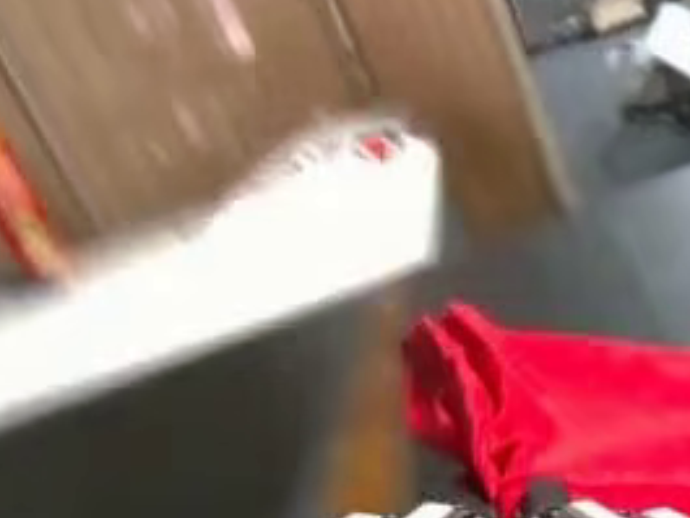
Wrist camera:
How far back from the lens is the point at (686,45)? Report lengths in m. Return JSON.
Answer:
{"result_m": 3.03}
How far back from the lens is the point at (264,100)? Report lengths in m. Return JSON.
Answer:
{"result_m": 1.37}
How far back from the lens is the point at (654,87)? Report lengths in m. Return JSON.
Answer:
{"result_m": 3.52}
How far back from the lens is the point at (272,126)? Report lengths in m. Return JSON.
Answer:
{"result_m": 1.38}
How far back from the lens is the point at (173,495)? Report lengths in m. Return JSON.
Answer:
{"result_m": 0.45}
